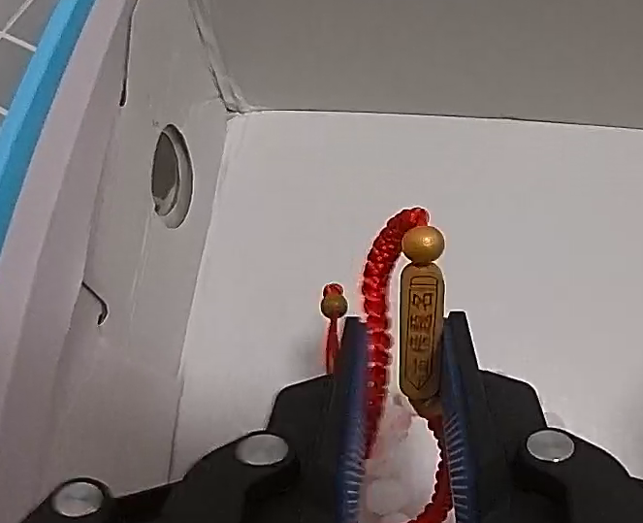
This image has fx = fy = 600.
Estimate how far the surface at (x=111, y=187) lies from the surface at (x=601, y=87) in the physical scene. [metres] 0.180
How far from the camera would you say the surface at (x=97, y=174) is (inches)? 5.3
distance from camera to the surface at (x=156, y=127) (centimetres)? 17.5
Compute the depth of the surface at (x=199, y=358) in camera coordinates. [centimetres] 20.5
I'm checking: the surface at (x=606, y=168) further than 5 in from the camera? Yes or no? yes
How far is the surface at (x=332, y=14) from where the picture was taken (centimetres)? 19.1
